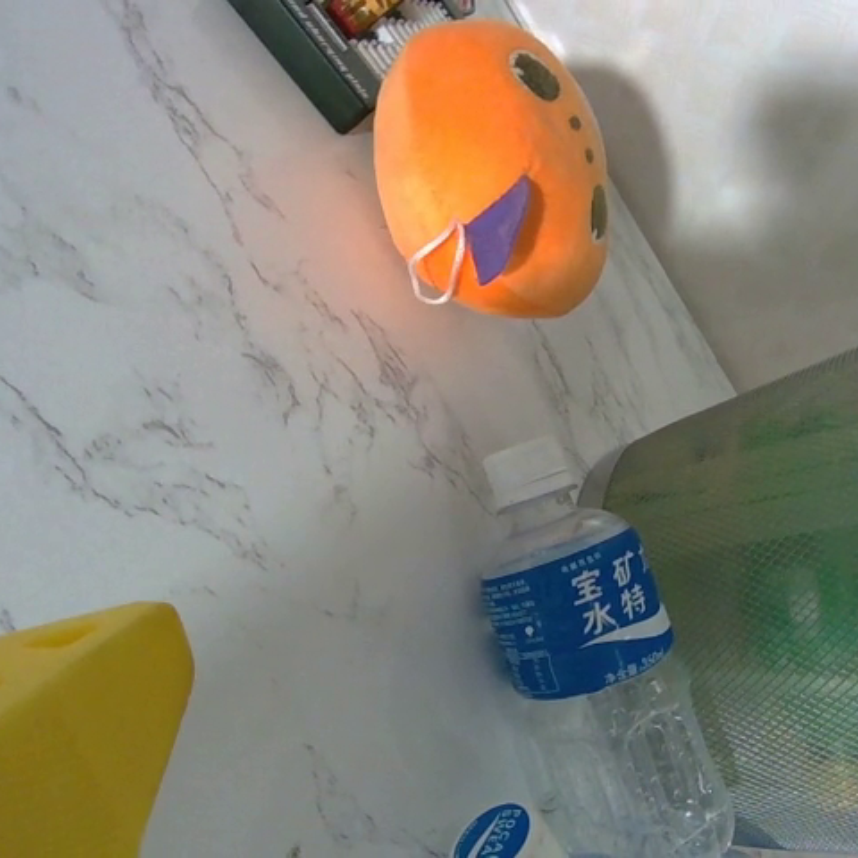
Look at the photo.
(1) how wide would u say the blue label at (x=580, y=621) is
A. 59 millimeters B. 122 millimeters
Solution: A
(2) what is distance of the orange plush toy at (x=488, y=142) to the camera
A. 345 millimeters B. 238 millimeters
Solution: B
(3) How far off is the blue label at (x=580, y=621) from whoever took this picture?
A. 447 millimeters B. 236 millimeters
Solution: B
